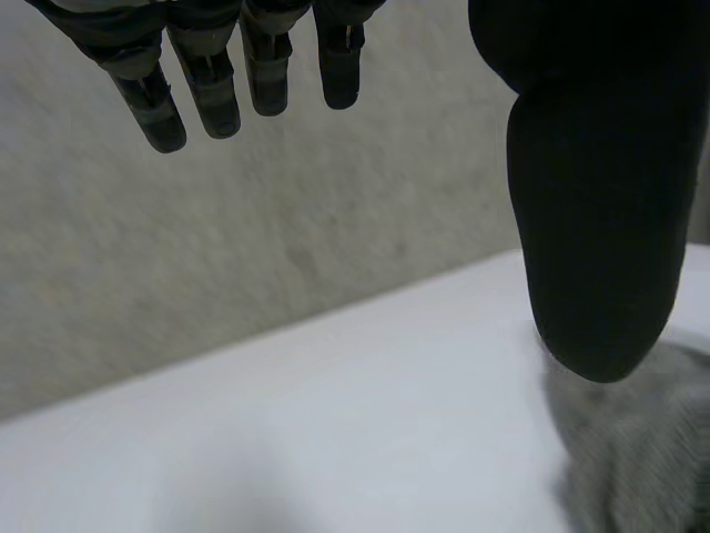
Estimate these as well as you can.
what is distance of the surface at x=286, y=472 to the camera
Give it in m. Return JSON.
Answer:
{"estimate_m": 0.404}
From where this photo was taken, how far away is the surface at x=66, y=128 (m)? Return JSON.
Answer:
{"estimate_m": 0.541}
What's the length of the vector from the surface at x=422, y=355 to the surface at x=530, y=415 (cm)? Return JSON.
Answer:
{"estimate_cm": 17.3}
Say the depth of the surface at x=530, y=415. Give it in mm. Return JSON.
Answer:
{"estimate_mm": 407}
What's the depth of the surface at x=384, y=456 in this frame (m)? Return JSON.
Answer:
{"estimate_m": 0.401}
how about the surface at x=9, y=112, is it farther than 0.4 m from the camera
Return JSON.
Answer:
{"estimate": true}
